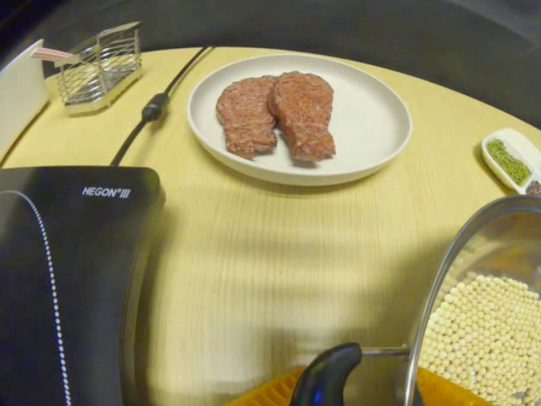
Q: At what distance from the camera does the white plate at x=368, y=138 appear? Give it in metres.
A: Roughly 0.253 m.
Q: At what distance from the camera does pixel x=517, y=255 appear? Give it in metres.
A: Roughly 0.156 m.
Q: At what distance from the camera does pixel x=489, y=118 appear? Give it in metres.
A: Roughly 0.337 m.
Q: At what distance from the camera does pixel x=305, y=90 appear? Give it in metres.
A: Roughly 0.265 m.
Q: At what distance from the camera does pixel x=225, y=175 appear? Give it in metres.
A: Roughly 0.225 m.
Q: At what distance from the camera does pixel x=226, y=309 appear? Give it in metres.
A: Roughly 0.161 m.
